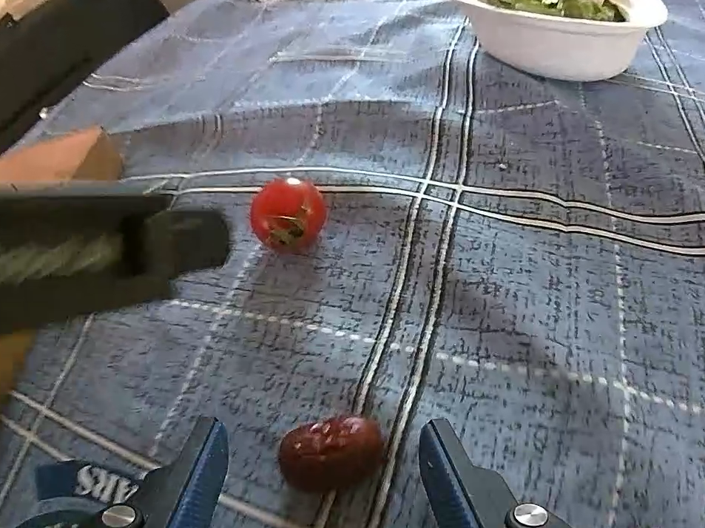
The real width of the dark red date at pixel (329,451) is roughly 2.2 cm.
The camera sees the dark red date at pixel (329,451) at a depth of 12.6 cm.
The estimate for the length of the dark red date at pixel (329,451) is 3.3 cm.
